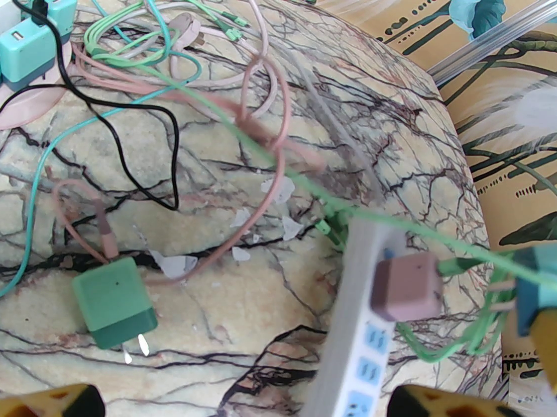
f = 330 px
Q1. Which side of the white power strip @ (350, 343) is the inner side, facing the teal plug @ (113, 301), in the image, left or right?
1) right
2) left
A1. 2

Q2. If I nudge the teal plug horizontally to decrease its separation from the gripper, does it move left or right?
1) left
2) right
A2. 2

